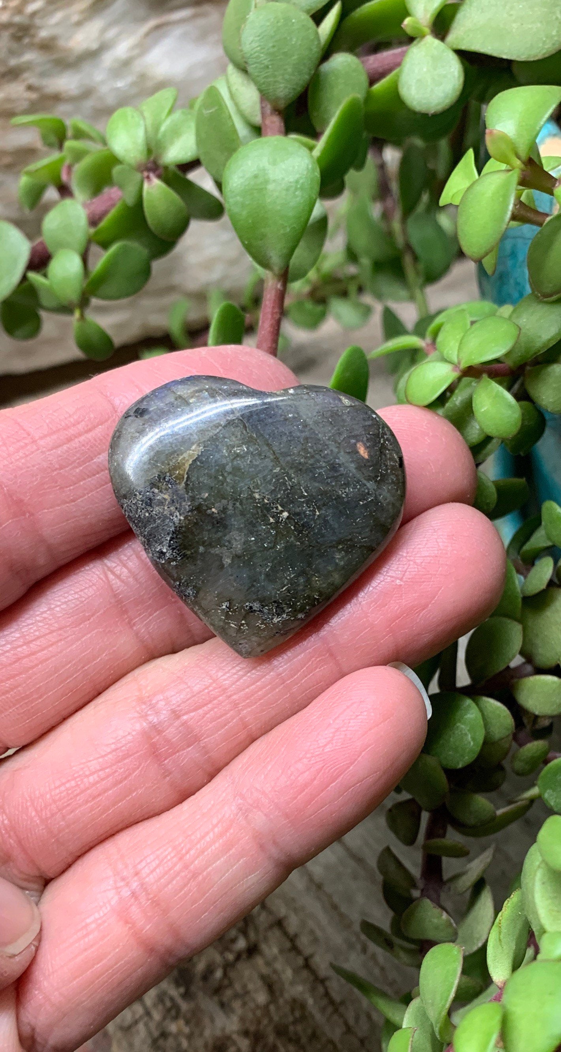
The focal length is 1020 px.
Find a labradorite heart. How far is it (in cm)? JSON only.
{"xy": [257, 499], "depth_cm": 13.6}
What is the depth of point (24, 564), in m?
0.148
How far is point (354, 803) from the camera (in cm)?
12.8
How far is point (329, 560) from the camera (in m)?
0.137
